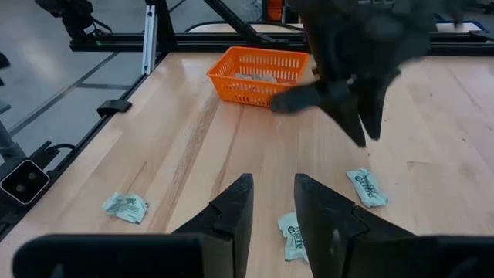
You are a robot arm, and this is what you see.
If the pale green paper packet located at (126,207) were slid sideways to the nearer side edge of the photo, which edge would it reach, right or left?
left
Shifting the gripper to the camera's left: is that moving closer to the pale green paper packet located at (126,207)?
yes
